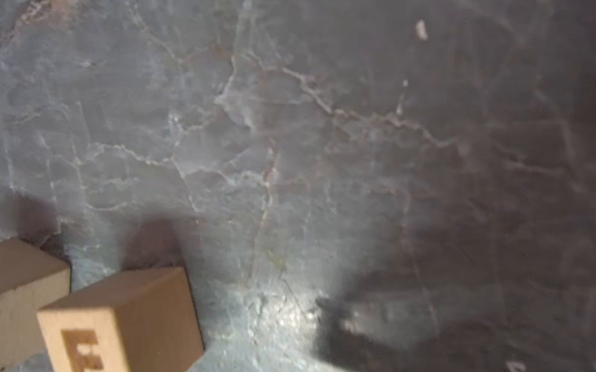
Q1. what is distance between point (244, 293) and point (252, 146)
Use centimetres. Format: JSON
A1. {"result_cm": 4.2}

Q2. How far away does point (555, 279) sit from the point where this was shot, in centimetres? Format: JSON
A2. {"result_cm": 8.1}

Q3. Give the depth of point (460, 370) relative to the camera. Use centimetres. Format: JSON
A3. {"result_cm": 9.2}

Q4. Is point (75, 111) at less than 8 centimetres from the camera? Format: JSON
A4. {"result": false}

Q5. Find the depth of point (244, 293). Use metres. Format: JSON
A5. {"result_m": 0.115}

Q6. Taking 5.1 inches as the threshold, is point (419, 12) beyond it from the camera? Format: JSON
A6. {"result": false}

